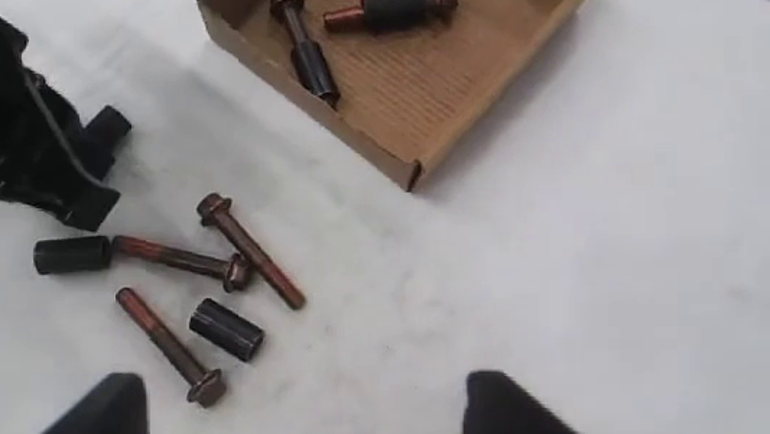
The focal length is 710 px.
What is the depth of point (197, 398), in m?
0.33
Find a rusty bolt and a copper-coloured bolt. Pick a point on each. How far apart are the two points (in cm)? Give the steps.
Rusty bolt: pixel (207, 386), depth: about 33.4 cm
Copper-coloured bolt: pixel (236, 272), depth: about 35.2 cm
Offset in the image plane: about 5.4 cm
Depth offset = 35.2 - 33.4 = 1.8 cm
Total distance = sqrt(offset in the image plane^2 + depth offset^2) = sqrt(5.4^2 + 1.8^2) = 5.7 cm
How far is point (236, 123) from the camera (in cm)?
39.1
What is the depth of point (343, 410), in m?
0.34
